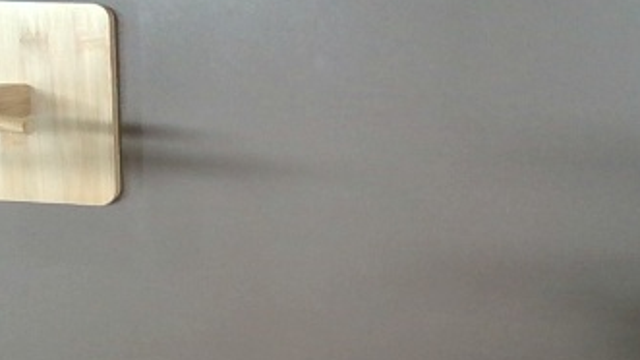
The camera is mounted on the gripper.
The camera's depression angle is 78°.
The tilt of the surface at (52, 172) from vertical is 90°.
